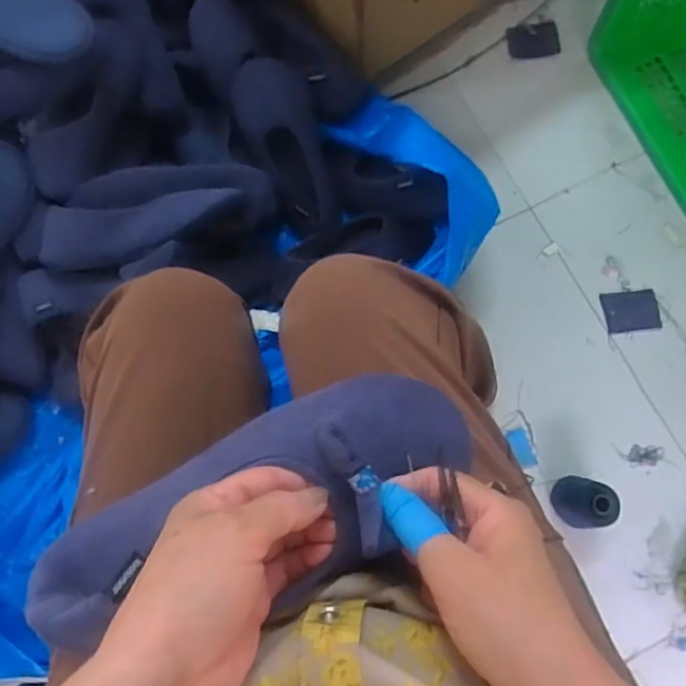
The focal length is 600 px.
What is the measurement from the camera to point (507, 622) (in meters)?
0.25

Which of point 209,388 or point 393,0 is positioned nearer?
point 209,388

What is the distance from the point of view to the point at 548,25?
970 millimetres

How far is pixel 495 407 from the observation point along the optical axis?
33.44 inches

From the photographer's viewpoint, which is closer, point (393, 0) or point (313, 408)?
point (313, 408)

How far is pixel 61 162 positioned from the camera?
741 millimetres

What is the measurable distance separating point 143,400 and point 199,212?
1.294 feet

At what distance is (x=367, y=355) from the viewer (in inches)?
15.12

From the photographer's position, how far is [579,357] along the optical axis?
0.87m

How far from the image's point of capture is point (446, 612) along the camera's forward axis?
0.26 m

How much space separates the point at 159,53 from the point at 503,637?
854mm

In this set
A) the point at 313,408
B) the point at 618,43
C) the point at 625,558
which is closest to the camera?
the point at 313,408

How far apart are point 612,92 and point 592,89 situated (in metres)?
0.03

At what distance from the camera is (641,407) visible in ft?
2.79

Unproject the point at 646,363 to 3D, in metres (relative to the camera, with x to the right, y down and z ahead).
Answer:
(0.441, 0.030, 0.863)

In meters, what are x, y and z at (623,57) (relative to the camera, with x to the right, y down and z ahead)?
(0.436, -0.444, 0.937)

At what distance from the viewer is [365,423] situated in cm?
31.4

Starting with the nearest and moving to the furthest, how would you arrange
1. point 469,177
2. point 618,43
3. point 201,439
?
point 201,439, point 469,177, point 618,43

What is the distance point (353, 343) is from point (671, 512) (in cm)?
65.4

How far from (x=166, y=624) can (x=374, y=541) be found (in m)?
0.10

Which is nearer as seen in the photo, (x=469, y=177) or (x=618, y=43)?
(x=469, y=177)

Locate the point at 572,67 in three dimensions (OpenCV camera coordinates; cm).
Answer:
(36.4, -43.7, 95.7)

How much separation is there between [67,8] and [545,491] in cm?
86.2
